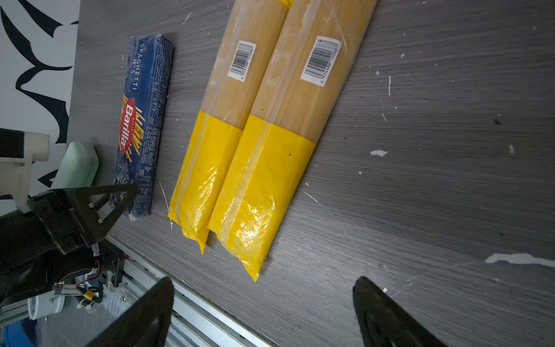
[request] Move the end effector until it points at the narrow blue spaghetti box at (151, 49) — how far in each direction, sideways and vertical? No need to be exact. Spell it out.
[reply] one hundred seventy-one millimetres left / one hundred fifteen millimetres up
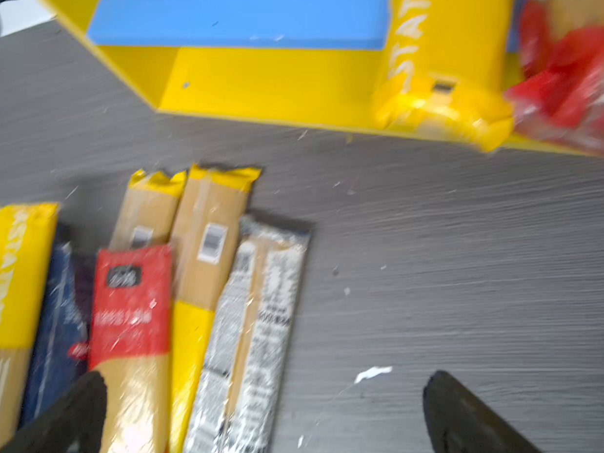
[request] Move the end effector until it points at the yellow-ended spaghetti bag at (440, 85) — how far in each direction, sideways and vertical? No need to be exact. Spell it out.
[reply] ninety-five millimetres right / sixty millimetres up
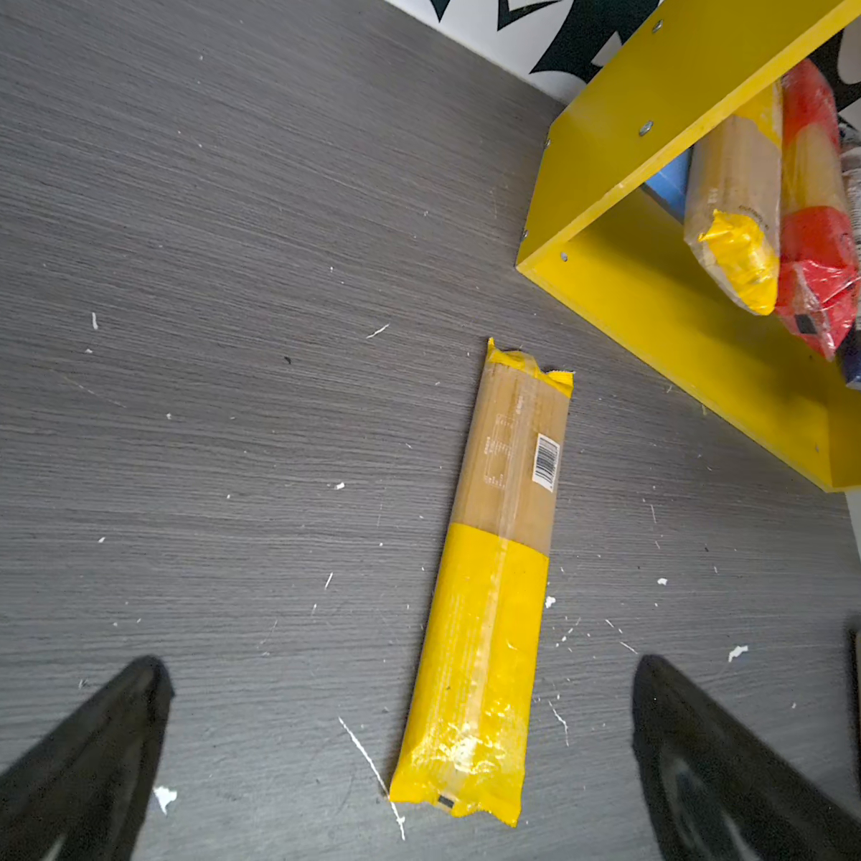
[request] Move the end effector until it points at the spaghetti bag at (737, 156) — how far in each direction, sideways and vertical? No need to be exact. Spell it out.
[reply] two hundred forty-one millimetres right / eighty-six millimetres up
